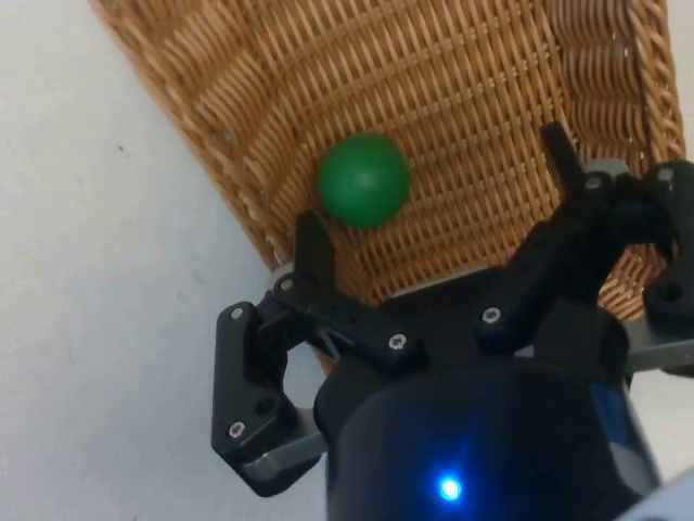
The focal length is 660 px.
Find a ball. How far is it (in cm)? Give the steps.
Location: (363, 180)
Edges: (362, 134), (362, 229)
Apparent size = 229 − 134 = 95 px
Physical size ≈ 4.6 cm
Distance from the camera = focal length × physical size ÷ apparent size = 660 × 4.6 ÷ 95 = 32.0 cm
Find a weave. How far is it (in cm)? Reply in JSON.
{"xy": [477, 98], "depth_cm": 32.1}
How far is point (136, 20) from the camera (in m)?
0.24
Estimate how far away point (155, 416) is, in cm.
44.6
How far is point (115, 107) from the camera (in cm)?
31.9
